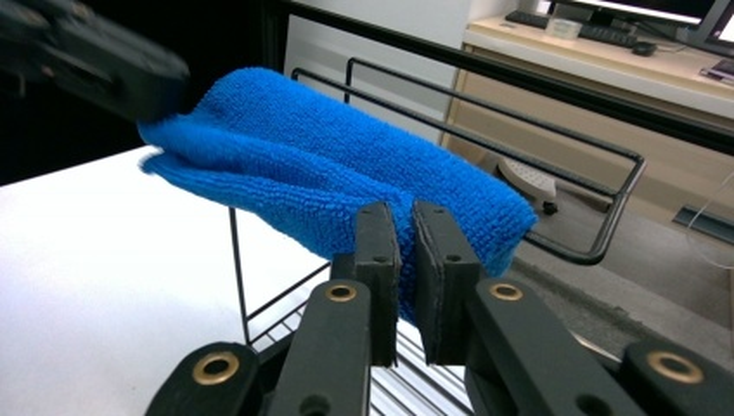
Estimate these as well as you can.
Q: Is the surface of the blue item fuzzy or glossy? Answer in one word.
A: Fuzzy
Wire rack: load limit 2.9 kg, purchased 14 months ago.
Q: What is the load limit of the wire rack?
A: 2.9 kg
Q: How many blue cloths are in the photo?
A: There is one blue cloth.
Q: how much deeper in the frame is the spot at pixel (606, 19) than the spot at pixel (606, 58)
Roughly is fine.
A: About 35 cm.
Q: How far is it from the cloth seen at (329, 165) over to the spot at pixel (663, 94)? Roughly is fine.
A: About 123 cm.
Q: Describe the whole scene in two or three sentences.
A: A dark gripper is pinching a blue cloth that hangs over a black wire rack standing on a white surface. Another dark mechanical part reaches in from the upper left. In the background there is a light wooden desk with keyboards, a mouse and monitors, above a grey floor.
Q: i need the depth for the spot at pixel (312, 217)
Roughly is fine.
A: About 12 cm.
Q: Which of these two is further from the camera: the cloth seen at (329, 165), the spot at pixel (663, 94)?
A: The spot at pixel (663, 94).
